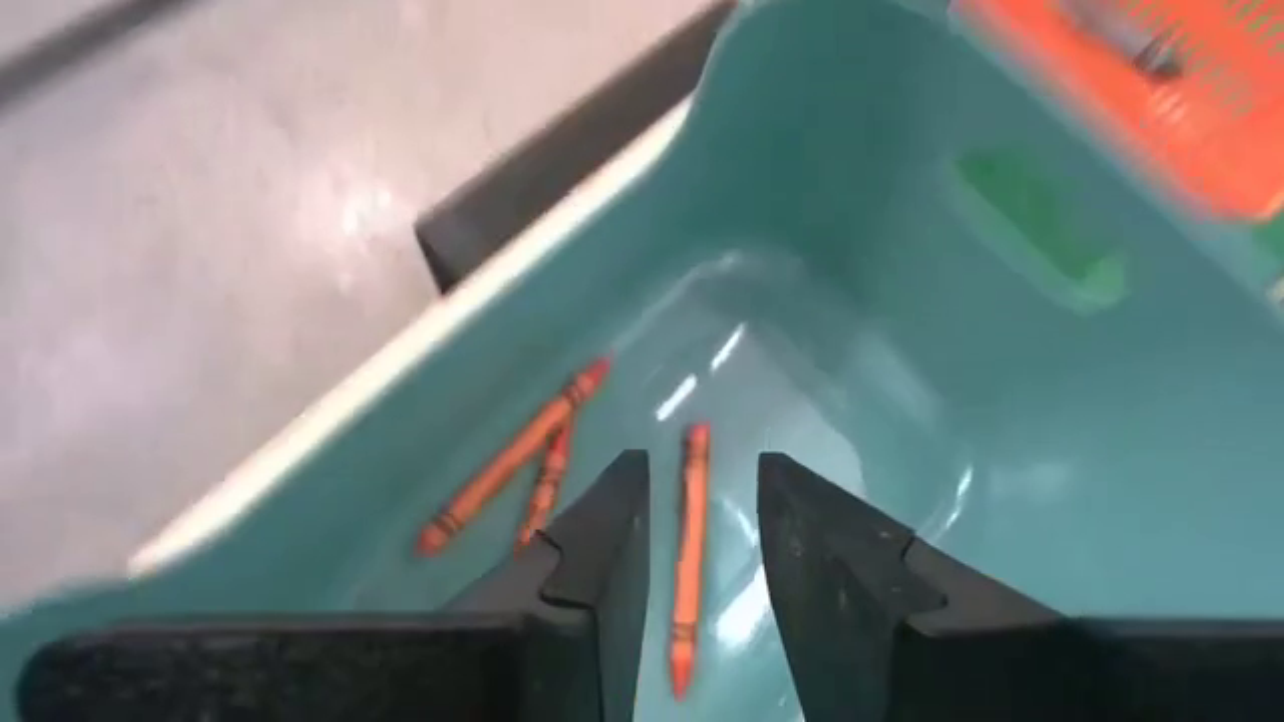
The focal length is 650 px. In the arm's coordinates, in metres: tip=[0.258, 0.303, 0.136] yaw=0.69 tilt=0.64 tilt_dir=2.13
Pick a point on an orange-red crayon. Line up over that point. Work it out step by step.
Orange-red crayon: at (550, 420)
Where the gripper would land: (643, 522)
Offset right in the image ≈ -0.034 m
Offset up in the image ≈ 0.034 m
Image right, in the arm's axes = (cos(yaw), sin(yaw)) = (cos(0.69), sin(0.69)) = (0.771, 0.637)
Image up, in the arm's axes = (-sin(yaw), cos(yaw)) = (-0.637, 0.771)
Move = offset right · image right + offset up · image up = -0.034 · (0.771, 0.637) + 0.034 · (-0.637, 0.771) = (-0.048, 0.005) m
Target = tip + move = (0.258, 0.303) + (-0.048, 0.005) = (0.210, 0.308) m
Length of the move = √((-0.048)² + 0.005²) = 0.048 m
Lined up already (within 0.02 m)? 0.048 ≥ 0.02, so no
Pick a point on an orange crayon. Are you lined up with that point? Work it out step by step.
Orange crayon: at (550, 478)
Where the gripper would land: (643, 522)
Offset right in the image ≈ -0.033 m
Offset up in the image ≈ 0.015 m
Image right, in the arm's axes = (cos(yaw), sin(yaw)) = (cos(0.69), sin(0.69)) = (0.771, 0.637)
Image up, in the arm's axes = (-sin(yaw), cos(yaw)) = (-0.637, 0.771)
Move = offset right · image right + offset up · image up = -0.033 · (0.771, 0.637) + 0.015 · (-0.637, 0.771) = (-0.035, -0.009) m
Target = tip + move = (0.258, 0.303) + (-0.035, -0.009) = (0.223, 0.294) m
Length of the move = √((-0.035)² + (-0.009)²) = 0.036 m
Lined up (within 0.02 m)? 0.036 ≥ 0.02, so no
